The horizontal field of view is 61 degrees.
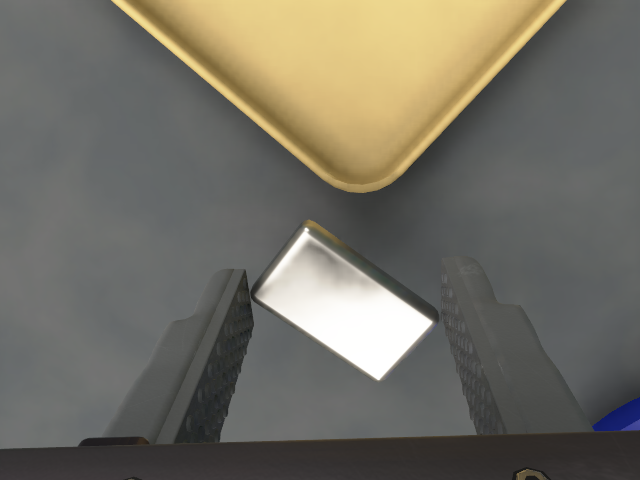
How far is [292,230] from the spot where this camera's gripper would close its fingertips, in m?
0.045

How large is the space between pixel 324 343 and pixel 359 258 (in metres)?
0.028

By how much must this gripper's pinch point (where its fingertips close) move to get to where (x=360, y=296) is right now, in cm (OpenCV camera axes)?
(0.4, 0.0, -0.9)

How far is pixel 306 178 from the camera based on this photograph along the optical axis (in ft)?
0.631

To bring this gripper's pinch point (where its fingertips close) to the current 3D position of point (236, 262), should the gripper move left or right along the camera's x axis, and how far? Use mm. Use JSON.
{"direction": "left", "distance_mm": 39}

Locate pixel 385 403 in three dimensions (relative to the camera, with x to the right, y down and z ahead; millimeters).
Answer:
(27, 68, 225)

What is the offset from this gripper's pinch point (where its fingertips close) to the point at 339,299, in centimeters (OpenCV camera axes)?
(-0.2, 0.1, -0.8)

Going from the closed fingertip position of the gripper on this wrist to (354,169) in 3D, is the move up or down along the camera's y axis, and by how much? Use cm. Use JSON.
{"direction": "up", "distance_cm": 4.0}

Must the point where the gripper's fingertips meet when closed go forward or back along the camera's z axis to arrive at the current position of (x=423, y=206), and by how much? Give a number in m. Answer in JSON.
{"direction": "forward", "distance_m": 0.031}

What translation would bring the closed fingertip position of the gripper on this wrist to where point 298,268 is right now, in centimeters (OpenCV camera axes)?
(-1.3, -0.8, -1.1)

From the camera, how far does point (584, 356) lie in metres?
0.212

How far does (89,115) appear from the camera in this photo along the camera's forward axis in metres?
0.189

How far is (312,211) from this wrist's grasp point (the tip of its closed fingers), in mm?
44

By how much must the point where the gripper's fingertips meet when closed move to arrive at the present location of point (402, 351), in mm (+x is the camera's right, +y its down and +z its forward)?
(17, 17, -3)

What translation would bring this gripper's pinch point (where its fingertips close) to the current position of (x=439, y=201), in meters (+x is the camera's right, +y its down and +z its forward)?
(0.035, -0.029, 0.030)

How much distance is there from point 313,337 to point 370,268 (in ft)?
0.090

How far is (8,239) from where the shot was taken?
8.18 inches

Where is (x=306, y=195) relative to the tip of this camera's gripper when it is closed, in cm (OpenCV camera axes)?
(-1.2, -3.2, 3.2)

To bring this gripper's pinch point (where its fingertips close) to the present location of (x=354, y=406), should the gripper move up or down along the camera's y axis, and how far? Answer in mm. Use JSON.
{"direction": "down", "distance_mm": 54}

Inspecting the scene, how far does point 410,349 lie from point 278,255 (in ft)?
0.158
